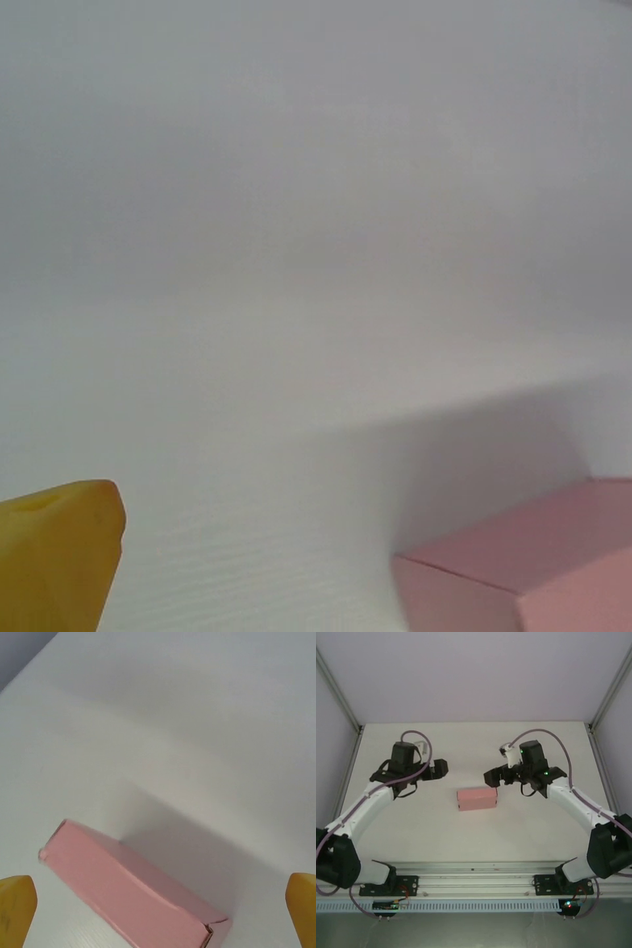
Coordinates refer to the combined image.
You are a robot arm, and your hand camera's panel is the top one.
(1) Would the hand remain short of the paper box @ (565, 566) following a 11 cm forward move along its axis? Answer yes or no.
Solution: No
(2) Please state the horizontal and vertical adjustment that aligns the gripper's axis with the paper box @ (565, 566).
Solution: Right: 7.7 cm; down: 10.5 cm
